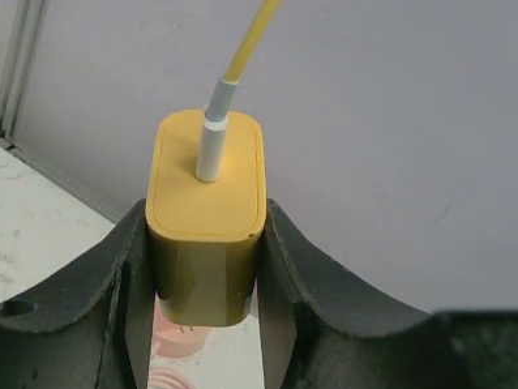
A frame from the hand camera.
Cropping in from just one edge, from which edge, top or bottom, would the white connector survive longer than the yellow plug?
(A) top
(B) bottom
B
If the photo were rotated 90 degrees clockwise, which would be further left: the white connector or the yellow plug?
(A) the white connector
(B) the yellow plug
B
